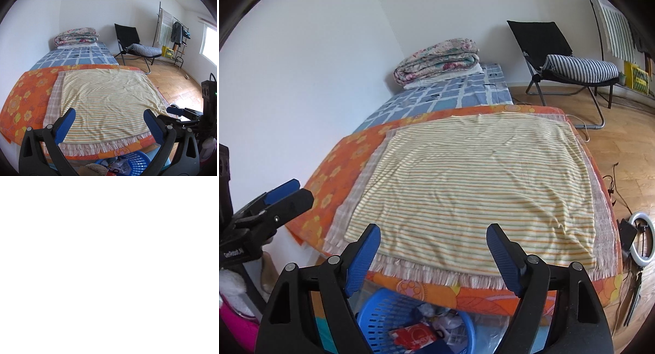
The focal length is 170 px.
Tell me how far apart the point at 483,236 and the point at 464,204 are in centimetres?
7.5

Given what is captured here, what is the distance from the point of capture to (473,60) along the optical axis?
1.021 metres

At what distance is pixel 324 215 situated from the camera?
1.499 ft

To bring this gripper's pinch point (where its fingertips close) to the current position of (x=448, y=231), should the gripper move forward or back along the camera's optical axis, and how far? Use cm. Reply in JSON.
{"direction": "forward", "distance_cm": 15.2}

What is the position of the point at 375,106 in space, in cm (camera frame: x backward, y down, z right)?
(-122.1, -61.1, -47.3)

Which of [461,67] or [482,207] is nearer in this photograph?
[482,207]

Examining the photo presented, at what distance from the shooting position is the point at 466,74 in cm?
111.4

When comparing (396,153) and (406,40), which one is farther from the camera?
(406,40)

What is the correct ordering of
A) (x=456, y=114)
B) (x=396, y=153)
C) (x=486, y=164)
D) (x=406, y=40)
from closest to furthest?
1. (x=486, y=164)
2. (x=396, y=153)
3. (x=456, y=114)
4. (x=406, y=40)

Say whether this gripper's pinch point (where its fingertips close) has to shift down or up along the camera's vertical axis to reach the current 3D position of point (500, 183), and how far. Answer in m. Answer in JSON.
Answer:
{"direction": "up", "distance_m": 0.031}

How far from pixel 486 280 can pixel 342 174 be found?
599 mm

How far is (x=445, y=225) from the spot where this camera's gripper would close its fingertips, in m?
0.169

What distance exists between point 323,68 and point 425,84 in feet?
2.725

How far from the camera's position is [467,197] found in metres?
0.318

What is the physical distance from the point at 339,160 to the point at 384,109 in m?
0.600

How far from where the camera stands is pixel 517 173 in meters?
0.318

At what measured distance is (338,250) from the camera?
0.335 m

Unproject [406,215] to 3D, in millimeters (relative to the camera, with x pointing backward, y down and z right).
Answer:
(-334, 71, -56)

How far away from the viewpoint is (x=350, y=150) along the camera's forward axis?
2.389 feet

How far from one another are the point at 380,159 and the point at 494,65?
1.423 meters

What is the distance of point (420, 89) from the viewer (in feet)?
3.893

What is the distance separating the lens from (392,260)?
11.02 inches

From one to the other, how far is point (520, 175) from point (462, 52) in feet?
3.821

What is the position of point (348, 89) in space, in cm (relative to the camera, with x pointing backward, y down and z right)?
(-96.9, -66.3, -60.8)

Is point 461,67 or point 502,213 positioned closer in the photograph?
point 502,213

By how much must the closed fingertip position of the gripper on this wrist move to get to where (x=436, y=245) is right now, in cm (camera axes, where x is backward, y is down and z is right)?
(-14.2, 7.3, 0.5)

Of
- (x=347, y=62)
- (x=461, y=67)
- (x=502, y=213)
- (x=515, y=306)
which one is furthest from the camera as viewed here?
(x=461, y=67)
